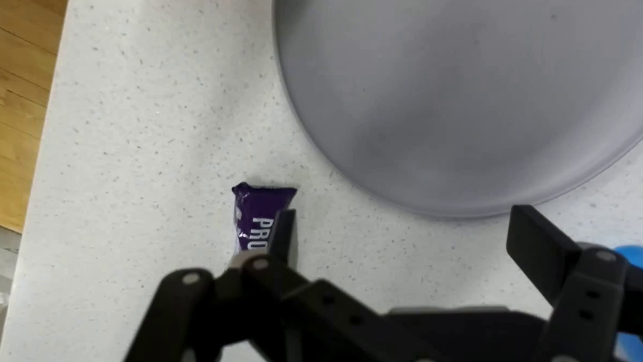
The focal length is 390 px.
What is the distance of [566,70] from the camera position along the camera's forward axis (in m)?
0.26

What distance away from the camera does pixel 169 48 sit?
27.0cm

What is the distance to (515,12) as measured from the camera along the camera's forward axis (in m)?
0.24

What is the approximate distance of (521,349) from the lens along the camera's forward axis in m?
0.08

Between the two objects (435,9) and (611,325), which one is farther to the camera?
(435,9)

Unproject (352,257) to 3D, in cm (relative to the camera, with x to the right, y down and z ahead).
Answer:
(2.7, 6.6, 34.2)

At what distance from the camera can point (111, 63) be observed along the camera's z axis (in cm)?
27.7

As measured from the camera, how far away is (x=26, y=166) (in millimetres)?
1314

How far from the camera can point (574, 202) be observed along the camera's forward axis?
305mm

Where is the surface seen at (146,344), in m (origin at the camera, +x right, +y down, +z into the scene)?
(-0.036, 0.034, 0.082)

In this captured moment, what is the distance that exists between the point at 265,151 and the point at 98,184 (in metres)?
0.14

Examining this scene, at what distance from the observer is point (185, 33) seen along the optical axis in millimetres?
265

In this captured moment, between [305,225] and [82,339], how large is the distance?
0.27m

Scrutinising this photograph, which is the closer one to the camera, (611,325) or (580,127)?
(611,325)

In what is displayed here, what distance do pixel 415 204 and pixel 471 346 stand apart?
0.22 m

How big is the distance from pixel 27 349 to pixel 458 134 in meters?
0.48

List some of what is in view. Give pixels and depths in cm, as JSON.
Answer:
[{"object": "purple wrapped bar", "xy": [261, 207], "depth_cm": 30.0}, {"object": "flat grey plate", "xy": [465, 96], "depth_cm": 27.0}, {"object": "blue cup", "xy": [640, 255], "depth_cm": 30.9}]

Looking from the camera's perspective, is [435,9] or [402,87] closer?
[435,9]
